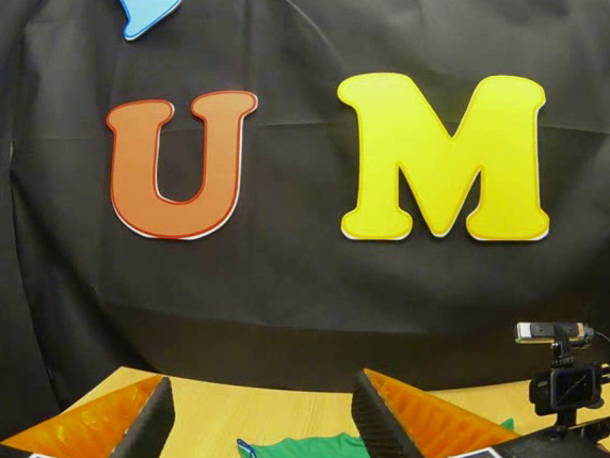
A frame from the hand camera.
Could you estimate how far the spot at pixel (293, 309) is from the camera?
~50.9 centimetres
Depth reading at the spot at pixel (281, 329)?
~51.8 centimetres
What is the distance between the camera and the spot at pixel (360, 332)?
~50.1 centimetres
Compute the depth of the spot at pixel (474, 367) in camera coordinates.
~48.8 centimetres
